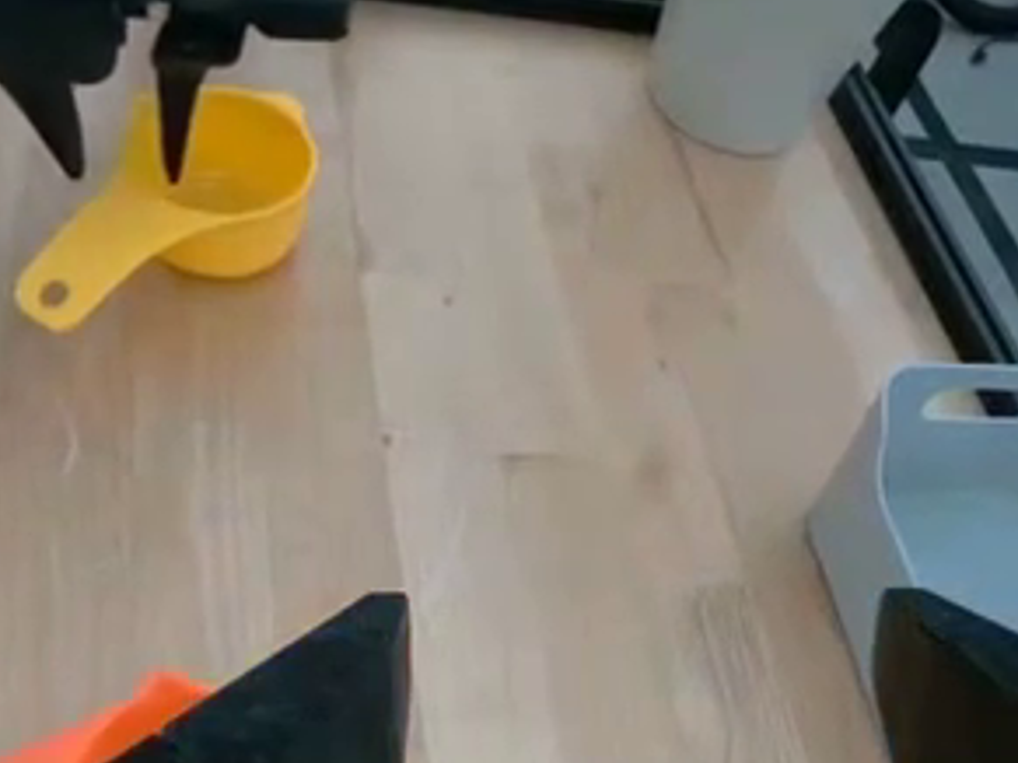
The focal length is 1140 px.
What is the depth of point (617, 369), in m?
0.506
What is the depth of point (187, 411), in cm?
43.0
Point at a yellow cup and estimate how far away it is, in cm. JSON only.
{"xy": [218, 222], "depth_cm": 43.1}
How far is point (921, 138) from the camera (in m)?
2.407
